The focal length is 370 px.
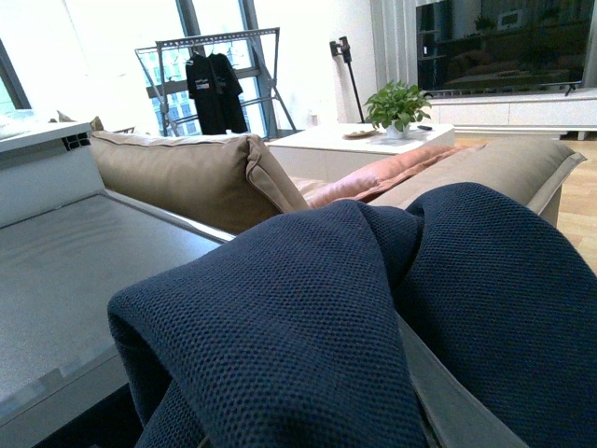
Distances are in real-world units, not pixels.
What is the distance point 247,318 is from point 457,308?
0.050 metres

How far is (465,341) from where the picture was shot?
8.2cm

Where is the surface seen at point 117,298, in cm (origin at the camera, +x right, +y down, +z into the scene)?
(-3.5, 1.3, 7.2)

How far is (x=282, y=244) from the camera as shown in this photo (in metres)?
0.078

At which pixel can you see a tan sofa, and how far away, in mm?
[178, 178], 758 mm

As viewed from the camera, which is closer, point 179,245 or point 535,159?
point 179,245

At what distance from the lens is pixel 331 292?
0.066 meters

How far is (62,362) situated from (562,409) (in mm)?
267

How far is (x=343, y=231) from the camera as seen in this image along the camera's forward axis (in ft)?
0.267

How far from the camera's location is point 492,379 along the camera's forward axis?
78 mm

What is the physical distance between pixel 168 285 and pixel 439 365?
5.3 cm

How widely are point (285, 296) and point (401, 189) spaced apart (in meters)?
0.876

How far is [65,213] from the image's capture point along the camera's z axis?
0.578 m

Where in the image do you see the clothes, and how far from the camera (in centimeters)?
[308, 309], 6.4 centimeters

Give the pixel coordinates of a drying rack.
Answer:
(216, 38)

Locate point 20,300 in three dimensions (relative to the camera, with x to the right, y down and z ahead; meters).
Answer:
(-0.251, 0.064, 0.333)

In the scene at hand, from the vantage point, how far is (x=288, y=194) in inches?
29.42

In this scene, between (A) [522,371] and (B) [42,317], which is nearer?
(A) [522,371]

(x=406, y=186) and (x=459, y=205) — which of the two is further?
(x=406, y=186)

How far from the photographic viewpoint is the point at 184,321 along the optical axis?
62 millimetres
